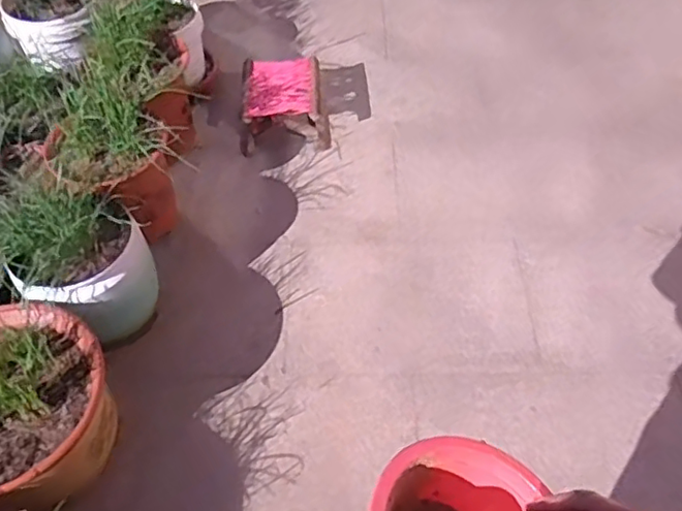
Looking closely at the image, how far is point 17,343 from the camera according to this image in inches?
45.87

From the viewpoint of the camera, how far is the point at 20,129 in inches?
66.79

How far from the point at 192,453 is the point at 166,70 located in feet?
3.441

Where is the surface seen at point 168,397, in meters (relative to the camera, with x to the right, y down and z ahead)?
(-0.414, 0.343, 1.482)

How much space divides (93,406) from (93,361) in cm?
8.6

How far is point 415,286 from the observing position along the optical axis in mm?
1664

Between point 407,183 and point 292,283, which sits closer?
point 292,283

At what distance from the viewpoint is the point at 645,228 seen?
180.5 cm

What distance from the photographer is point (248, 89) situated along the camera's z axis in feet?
6.358

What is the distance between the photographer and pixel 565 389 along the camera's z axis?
1.468m

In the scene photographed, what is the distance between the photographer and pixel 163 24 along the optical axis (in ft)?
6.502

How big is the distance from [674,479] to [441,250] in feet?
2.534

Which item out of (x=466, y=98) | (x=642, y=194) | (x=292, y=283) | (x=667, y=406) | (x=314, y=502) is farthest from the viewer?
(x=466, y=98)

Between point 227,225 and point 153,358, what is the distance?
43.6cm

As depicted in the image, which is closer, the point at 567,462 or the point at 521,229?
the point at 567,462

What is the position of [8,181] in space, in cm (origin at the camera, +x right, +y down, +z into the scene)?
(-71.1, -15.8, 132.8)

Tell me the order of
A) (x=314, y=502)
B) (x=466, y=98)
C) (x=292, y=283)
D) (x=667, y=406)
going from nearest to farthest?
(x=314, y=502) < (x=667, y=406) < (x=292, y=283) < (x=466, y=98)

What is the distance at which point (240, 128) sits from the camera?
1.977 metres

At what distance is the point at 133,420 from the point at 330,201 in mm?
823

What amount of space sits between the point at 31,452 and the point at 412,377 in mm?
826

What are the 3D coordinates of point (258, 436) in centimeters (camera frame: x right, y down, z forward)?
(-18.6, 40.8, 139.2)

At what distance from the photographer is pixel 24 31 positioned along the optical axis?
5.879 feet

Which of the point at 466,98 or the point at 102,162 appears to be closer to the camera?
the point at 102,162
